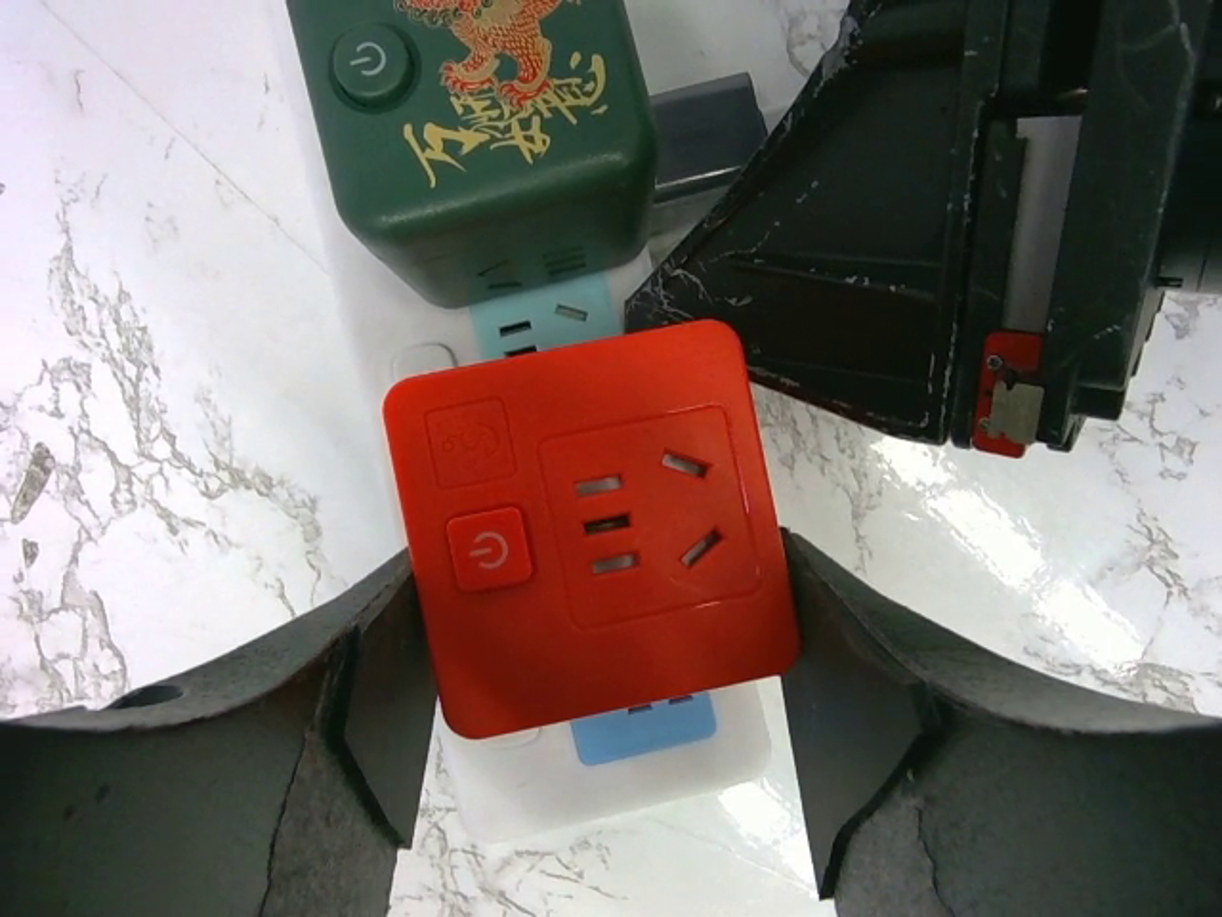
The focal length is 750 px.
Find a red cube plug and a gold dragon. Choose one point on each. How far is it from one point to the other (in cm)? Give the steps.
Red cube plug: at (594, 518), depth ≈ 11.8 cm
Gold dragon: at (506, 31), depth ≈ 12.4 cm
Gap in the image plane ≈ 8.2 cm
Depth gap = 12.4 - 11.8 = 0.6 cm
Total distance = sqrt(gap in the image plane^2 + depth gap^2) = sqrt(8.2^2 + 0.6^2) = 8.2 cm
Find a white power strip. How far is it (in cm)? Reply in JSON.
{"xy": [638, 799], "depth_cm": 21.2}
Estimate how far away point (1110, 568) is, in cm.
19.9
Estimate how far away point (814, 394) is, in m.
0.142
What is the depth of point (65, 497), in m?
0.231
